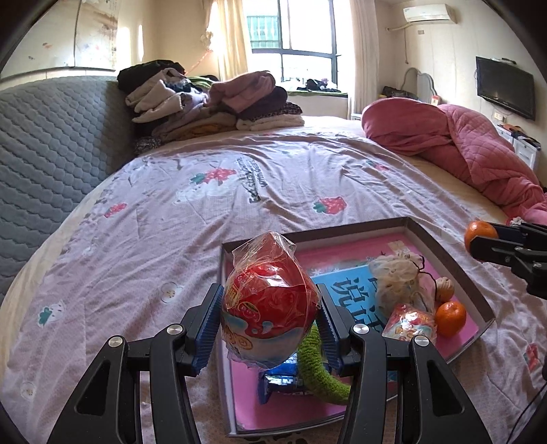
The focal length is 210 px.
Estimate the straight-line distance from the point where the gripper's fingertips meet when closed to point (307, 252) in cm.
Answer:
16.7

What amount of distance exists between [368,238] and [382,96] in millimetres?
3146

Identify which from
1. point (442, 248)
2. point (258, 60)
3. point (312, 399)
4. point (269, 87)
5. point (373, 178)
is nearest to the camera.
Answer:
point (312, 399)

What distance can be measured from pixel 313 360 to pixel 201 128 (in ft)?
3.854

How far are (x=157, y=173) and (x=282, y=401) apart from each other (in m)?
0.636

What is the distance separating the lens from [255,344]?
0.087 meters

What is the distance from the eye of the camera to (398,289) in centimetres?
18.4

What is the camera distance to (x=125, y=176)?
576 millimetres

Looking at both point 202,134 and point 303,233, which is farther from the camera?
point 202,134

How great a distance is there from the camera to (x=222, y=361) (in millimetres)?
155

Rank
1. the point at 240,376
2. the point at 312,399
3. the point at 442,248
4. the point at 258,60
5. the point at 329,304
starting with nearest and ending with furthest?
the point at 329,304, the point at 312,399, the point at 240,376, the point at 442,248, the point at 258,60

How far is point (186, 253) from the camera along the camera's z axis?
29.0cm

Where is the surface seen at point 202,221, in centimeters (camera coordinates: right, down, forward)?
(-12.1, -2.3, 36.1)

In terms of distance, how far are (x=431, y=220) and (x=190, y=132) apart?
1.145 m

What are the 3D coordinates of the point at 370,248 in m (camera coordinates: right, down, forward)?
(0.148, 0.021, 0.285)

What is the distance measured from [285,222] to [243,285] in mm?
266

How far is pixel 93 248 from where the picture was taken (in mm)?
302

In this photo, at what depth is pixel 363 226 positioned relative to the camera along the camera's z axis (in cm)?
29.5

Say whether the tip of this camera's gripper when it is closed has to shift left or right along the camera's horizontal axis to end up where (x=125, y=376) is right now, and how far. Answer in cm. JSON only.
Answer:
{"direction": "left", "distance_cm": 5.1}

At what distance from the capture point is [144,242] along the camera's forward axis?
31.7cm

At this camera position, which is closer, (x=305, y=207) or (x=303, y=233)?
(x=303, y=233)

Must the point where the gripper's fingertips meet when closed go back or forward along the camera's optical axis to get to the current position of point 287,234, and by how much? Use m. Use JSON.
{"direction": "forward", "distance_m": 0.152}

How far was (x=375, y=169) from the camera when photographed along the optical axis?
49.6cm

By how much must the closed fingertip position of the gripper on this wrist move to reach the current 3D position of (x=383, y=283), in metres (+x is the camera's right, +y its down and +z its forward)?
(0.119, 0.017, 0.064)

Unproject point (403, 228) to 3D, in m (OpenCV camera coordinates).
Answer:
(0.223, -0.009, 0.303)

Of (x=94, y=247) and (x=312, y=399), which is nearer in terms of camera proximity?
(x=312, y=399)

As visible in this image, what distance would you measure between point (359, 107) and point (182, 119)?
2439 mm
